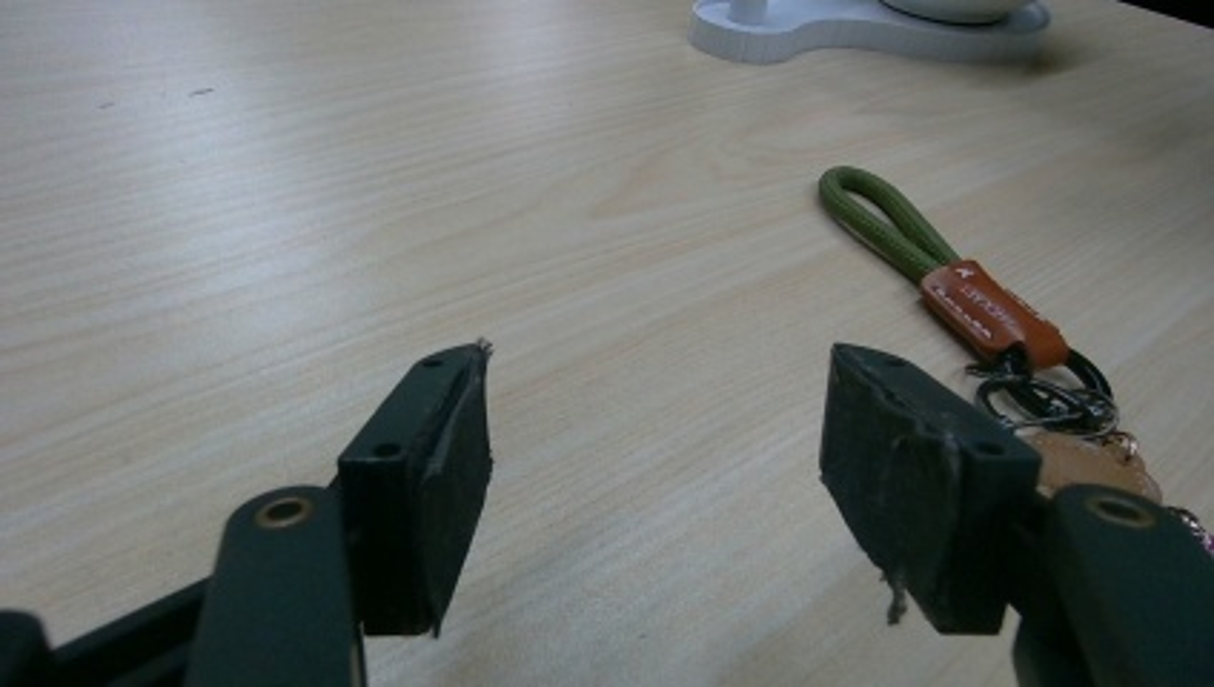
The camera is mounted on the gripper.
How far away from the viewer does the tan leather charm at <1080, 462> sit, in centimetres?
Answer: 14.6 cm
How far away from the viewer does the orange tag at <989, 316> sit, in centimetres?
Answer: 17.4 cm
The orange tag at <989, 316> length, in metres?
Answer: 0.040 m
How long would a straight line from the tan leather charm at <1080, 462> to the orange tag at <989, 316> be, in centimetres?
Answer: 4.6 cm
